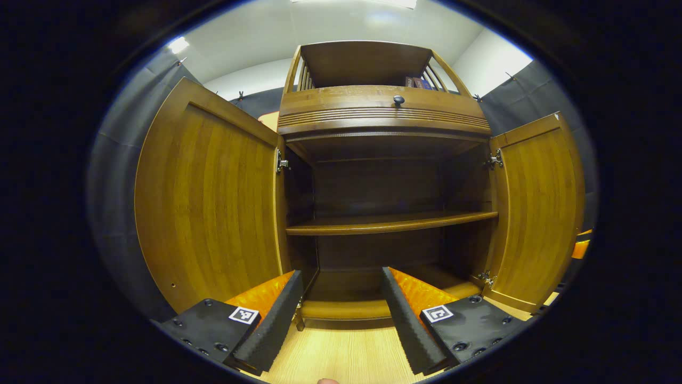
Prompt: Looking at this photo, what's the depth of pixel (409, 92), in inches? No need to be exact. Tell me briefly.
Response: 13 inches, roughly.

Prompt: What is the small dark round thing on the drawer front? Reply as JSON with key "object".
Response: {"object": "knob"}

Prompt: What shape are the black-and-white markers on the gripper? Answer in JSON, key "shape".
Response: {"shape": "square"}

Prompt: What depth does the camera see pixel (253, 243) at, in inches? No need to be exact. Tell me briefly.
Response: It's roughly 10 inches from the lens.

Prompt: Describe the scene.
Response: A brown wooden cabinet stands with both doors wide open, showing empty shelf space inside. Above the doors is a closed drawer, topped by an open compartment with slatted sides. The black and orange jaws of a gripper reach in from the bottom of the view.

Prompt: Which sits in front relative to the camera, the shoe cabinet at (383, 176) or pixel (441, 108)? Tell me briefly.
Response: Pixel (441, 108) is the nearer one.

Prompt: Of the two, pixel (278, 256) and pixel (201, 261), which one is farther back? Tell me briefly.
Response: Pixel (278, 256).

